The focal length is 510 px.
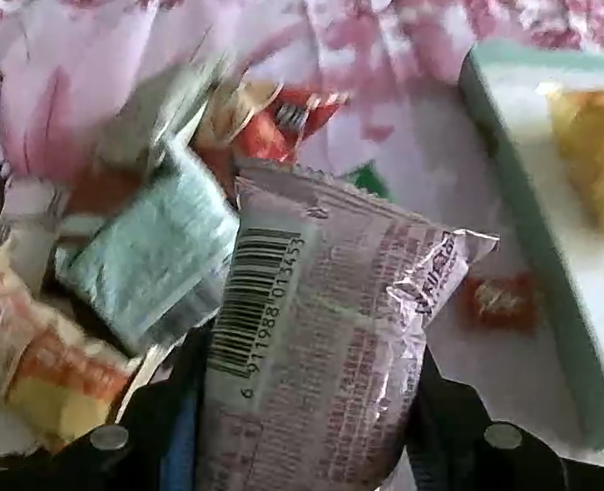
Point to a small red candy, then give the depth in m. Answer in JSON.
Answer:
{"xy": [501, 300], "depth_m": 0.212}

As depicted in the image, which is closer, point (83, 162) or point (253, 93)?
point (253, 93)

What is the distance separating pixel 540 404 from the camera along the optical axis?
20.1 centimetres

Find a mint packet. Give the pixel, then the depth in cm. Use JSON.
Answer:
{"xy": [152, 255], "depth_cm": 18.0}

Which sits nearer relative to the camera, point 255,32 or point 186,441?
point 186,441

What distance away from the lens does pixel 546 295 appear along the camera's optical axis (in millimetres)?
224

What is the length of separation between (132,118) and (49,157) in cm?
6.6

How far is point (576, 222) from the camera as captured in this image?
0.250 m

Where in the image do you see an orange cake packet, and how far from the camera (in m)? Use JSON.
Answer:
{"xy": [35, 354], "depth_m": 0.162}

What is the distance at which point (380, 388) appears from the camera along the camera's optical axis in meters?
0.088

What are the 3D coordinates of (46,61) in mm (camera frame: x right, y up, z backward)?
(-167, 117, -287)

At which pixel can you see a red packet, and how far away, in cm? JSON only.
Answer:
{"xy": [276, 131], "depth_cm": 22.8}

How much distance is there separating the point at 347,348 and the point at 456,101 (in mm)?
244

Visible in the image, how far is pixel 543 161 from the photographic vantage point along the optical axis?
0.889 ft

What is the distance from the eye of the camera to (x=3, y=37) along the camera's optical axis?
301 millimetres

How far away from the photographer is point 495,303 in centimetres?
21.1

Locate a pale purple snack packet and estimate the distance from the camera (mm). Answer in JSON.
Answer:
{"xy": [309, 372], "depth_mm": 89}

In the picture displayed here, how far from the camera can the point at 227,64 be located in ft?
0.720

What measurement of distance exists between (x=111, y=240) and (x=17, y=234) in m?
0.087

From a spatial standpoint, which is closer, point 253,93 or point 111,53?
point 253,93

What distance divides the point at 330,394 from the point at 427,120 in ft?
0.750

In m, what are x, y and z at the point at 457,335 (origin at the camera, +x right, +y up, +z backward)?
(0.068, -0.040, -0.217)

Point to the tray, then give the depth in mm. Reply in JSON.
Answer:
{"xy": [517, 171], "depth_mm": 238}
